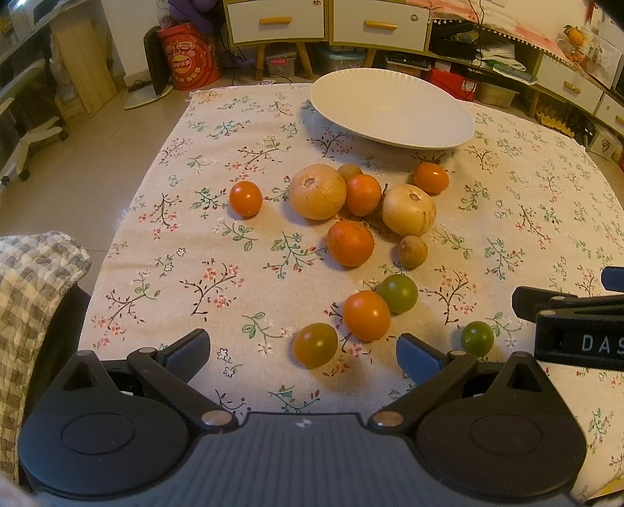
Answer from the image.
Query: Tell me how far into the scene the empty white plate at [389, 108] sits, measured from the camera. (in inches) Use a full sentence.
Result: The empty white plate at [389, 108] appears at a camera distance of 14.1 inches.
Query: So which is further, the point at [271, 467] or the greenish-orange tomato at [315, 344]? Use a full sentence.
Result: Between the point at [271, 467] and the greenish-orange tomato at [315, 344], the more distant from the lens is the greenish-orange tomato at [315, 344].
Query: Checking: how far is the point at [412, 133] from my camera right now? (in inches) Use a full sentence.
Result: In camera coordinates, the point at [412, 133] has a depth of 12.9 inches.
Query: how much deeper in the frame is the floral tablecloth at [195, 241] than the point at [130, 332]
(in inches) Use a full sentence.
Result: Relative to the point at [130, 332], the floral tablecloth at [195, 241] is further back by 1.8 inches.
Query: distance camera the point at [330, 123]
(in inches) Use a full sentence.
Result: From the lens, the point at [330, 123] is about 13.2 inches away.
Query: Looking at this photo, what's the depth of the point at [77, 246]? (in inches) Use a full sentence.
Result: The z-distance from the camera to the point at [77, 246] is 11.5 inches.
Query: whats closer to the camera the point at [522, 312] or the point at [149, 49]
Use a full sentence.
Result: In the comparison between the point at [522, 312] and the point at [149, 49], the closer to the camera is the point at [522, 312].
